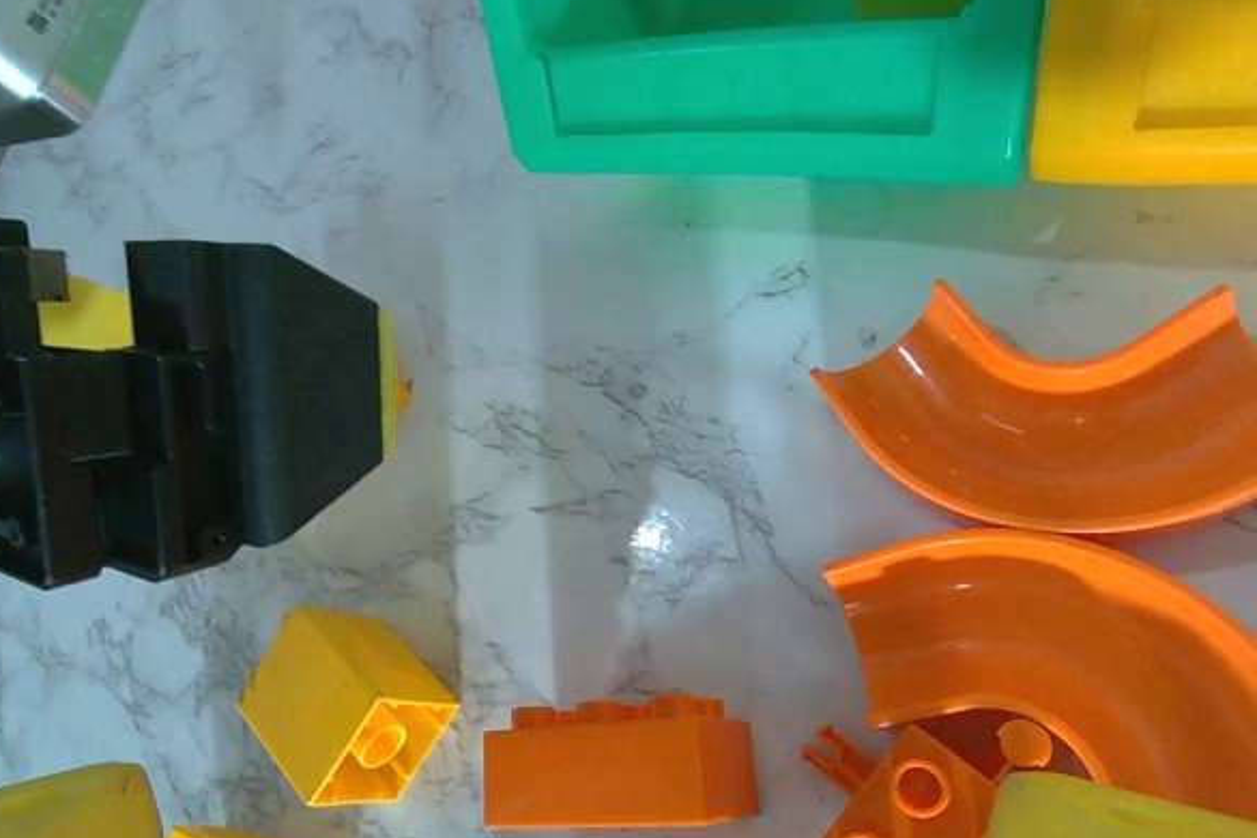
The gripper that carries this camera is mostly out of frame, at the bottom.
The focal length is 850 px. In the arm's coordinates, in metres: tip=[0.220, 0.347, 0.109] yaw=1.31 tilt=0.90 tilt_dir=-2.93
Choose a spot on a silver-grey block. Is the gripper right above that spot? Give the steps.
Silver-grey block: pixel (44, 41)
Going straight down, the gripper lands at: (811, 805)
Gap right in the image ≈ -0.096 m
Gap up in the image ≈ 0.133 m
Image right, in the arm's axes = (cos(yaw), sin(yaw)) = (cos(1.31), sin(1.31)) = (0.258, 0.966)
Image up, in the arm's axes = (-sin(yaw), cos(yaw)) = (-0.966, 0.258)
Move = gap right · image right + gap up · image up = -0.096 · (0.258, 0.966) + 0.133 · (-0.966, 0.258) = (-0.153, -0.058) m
Target = tip + move = (0.220, 0.347) + (-0.153, -0.058) = (0.067, 0.289) m
Distance to move = √((-0.153)² + (-0.058)²) = 0.164 m
Lined up (within 0.02 m)? 0.164 ≥ 0.02, so no
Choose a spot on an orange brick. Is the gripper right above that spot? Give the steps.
Orange brick: pixel (619, 766)
Going straight down, the gripper lands at: (811, 805)
Gap right in the image ≈ -0.027 m
Gap up in the image ≈ 0.006 m
Image right, in the arm's axes = (cos(yaw), sin(yaw)) = (cos(1.31), sin(1.31)) = (0.258, 0.966)
Image up, in the arm's axes = (-sin(yaw), cos(yaw)) = (-0.966, 0.258)
Move = gap right · image right + gap up · image up = -0.027 · (0.258, 0.966) + 0.006 · (-0.966, 0.258) = (-0.013, -0.025) m
Target = tip + move = (0.220, 0.347) + (-0.013, -0.025) = (0.207, 0.322) m
Distance to move = √((-0.013)² + (-0.025)²) = 0.028 m
Lined up (within 0.02 m)? 0.028 ≥ 0.02, so no
